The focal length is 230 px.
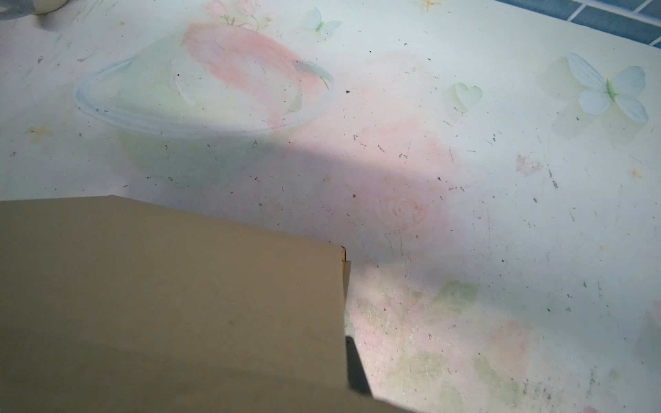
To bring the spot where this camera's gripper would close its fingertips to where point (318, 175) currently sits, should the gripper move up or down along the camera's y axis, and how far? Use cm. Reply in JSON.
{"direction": "up", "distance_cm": 9.1}

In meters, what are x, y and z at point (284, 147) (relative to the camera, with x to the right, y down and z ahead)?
(-0.056, -0.070, 0.253)

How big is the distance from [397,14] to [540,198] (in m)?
0.275

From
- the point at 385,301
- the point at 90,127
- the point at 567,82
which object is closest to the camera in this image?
the point at 385,301

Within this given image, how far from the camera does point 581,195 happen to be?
0.863ft

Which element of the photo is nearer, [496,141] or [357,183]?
[357,183]

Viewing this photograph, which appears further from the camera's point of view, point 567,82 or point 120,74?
point 567,82

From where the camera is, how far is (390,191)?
24.9cm

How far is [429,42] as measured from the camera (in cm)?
29.8

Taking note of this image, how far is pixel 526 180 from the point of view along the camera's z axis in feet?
0.861

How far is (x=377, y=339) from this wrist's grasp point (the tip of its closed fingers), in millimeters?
140

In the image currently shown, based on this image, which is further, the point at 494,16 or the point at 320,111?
the point at 494,16

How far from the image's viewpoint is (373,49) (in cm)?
29.0

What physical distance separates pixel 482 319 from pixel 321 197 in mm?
193

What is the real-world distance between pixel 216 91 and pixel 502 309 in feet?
1.220

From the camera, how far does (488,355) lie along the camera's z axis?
0.720 feet

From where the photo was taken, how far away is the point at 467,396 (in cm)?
21.1

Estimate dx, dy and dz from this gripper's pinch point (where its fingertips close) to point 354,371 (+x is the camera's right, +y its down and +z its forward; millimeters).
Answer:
(7, -4, -20)

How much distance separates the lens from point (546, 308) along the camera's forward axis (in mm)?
233

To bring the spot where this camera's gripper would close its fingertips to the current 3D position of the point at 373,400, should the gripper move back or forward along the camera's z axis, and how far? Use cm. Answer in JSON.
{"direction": "back", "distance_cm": 3.1}

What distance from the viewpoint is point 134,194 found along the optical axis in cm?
23.2

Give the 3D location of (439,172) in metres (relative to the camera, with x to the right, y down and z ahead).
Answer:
(0.114, -0.045, 0.258)

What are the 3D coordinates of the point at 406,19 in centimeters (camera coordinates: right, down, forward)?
(9.2, -24.1, 30.4)

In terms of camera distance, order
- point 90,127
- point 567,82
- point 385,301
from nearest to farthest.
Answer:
point 385,301 → point 90,127 → point 567,82

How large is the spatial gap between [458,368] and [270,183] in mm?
245

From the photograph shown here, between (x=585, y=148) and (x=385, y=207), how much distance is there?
256mm

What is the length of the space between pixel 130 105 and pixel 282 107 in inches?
6.39
